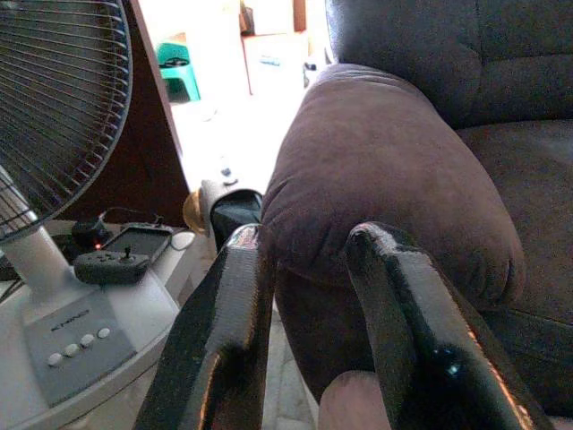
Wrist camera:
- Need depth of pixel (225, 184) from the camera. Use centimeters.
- 101.9 centimeters.
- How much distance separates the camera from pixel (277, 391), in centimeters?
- 77.7 centimeters.
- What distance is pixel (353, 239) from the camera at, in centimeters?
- 10.3 centimeters.
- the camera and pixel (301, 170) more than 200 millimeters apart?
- Yes.
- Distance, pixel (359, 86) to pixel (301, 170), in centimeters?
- 28.6 centimeters.
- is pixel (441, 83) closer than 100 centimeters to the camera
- Yes.
